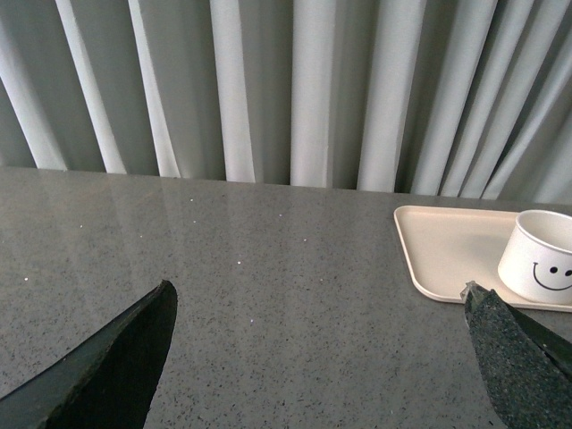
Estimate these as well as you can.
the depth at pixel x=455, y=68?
roughly 544 millimetres

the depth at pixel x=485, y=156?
roughly 618 millimetres

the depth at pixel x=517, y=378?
roughly 78 millimetres

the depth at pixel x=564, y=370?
roughly 67 millimetres

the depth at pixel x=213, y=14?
roughly 536 millimetres

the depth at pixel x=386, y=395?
roughly 326 millimetres

